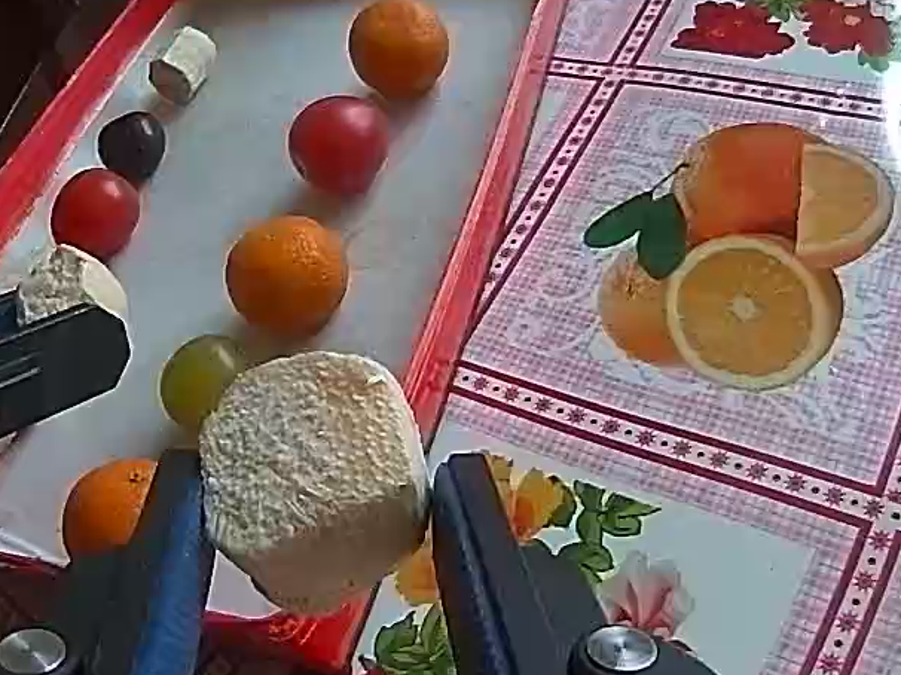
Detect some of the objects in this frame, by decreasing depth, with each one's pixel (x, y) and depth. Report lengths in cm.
black round fruit: [131, 144], 34.8 cm
red tomato: [95, 211], 31.9 cm
red tomato: [338, 143], 28.4 cm
orange fruit: [286, 275], 25.1 cm
green grape: [197, 375], 24.1 cm
orange fruit: [739, 179], 23.8 cm
orange fruit: [631, 302], 22.7 cm
orange fruit: [846, 201], 21.6 cm
orange fruit: [744, 312], 20.9 cm
orange fruit: [101, 510], 20.8 cm

